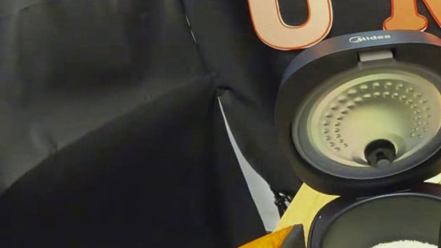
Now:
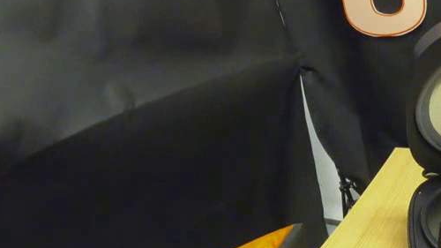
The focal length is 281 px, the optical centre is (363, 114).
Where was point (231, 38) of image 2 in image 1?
[144, 65]
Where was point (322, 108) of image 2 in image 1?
[243, 127]
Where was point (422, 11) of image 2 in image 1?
[328, 20]
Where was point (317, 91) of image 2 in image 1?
[237, 110]
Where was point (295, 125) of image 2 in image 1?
[219, 147]
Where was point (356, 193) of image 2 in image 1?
[292, 206]
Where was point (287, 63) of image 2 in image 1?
[202, 85]
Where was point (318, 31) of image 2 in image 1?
[230, 48]
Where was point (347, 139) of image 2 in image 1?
[273, 154]
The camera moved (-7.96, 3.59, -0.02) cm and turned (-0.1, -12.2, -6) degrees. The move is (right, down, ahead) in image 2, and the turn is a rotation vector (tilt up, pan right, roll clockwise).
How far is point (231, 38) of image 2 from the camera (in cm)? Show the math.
Match in image 1: (144, 65)
Lens distortion: too large to triangulate
Estimated depth ~ 73.4 cm
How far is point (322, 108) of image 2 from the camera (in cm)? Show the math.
Match in image 1: (243, 127)
Lens distortion: too large to triangulate
Estimated depth ~ 108.3 cm
